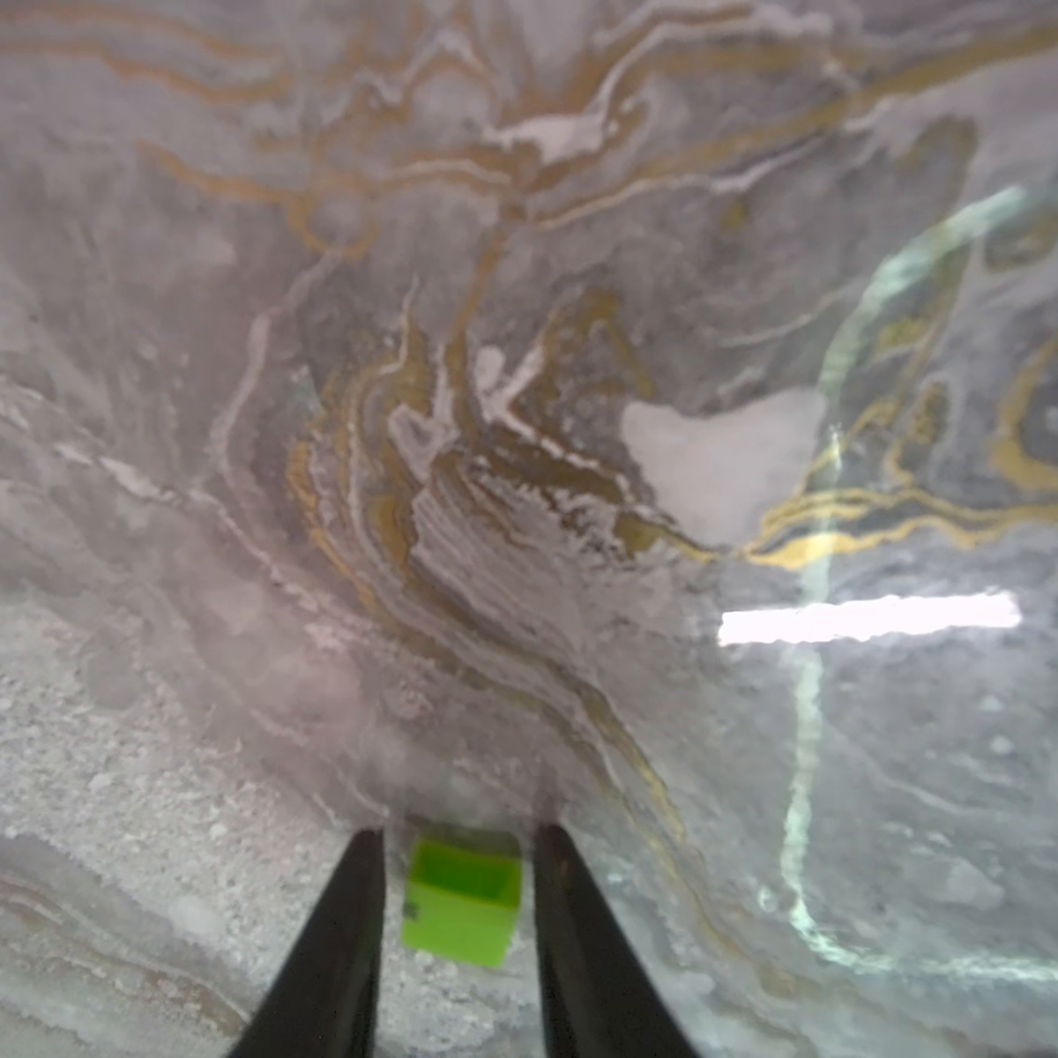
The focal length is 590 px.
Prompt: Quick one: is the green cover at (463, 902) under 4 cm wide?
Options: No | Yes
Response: Yes

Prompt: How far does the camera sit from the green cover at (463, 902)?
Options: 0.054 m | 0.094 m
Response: 0.094 m

